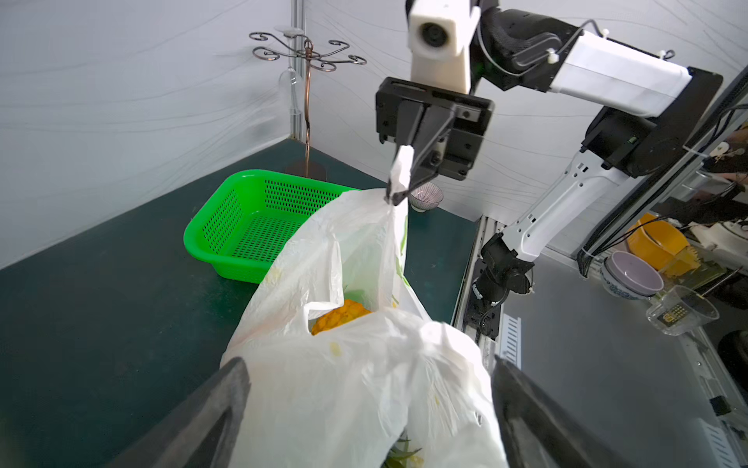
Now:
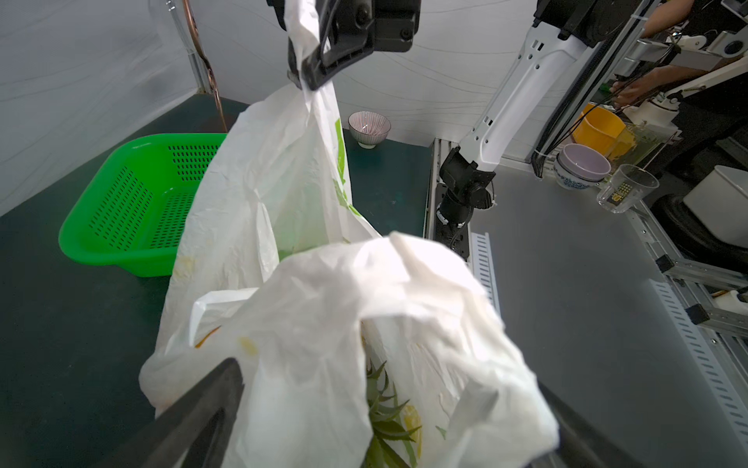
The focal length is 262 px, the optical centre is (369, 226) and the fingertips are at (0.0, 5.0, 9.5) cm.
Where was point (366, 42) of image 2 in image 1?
[434, 172]
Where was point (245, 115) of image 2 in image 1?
[345, 196]
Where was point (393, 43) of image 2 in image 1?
[453, 173]
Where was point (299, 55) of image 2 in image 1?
[393, 189]
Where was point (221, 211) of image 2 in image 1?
[309, 242]
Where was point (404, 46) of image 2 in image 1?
[461, 177]
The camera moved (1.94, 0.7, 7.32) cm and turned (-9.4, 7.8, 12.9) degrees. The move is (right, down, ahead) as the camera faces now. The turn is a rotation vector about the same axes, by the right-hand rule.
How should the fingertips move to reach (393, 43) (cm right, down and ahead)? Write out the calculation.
In image 1: (453, 173)
Lens distortion: small, but non-square pixels can throw off triangulation
Estimated depth ≈ 17.2 cm
Right of the camera ≈ 1.6 cm
Down from the camera ≈ -11.3 cm
Offset = (right, down, depth) - fingertips = (1.6, -11.3, 17.2) - (0.0, 5.0, 9.5) = (1.6, -16.3, 7.7) cm
Would closing now pinch that exact spot? no
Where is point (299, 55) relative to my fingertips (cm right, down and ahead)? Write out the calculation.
In image 1: (393, 189)
Lens distortion: small, but non-square pixels can throw off triangulation
Estimated depth ≈ 11.6 cm
Right of the camera ≈ -3.1 cm
Down from the camera ≈ -7.1 cm
Offset = (right, down, depth) - fingertips = (-3.1, -7.1, 11.6) - (0.0, 5.0, 9.5) = (-3.1, -12.1, 2.1) cm
Would closing now pinch that exact spot? no
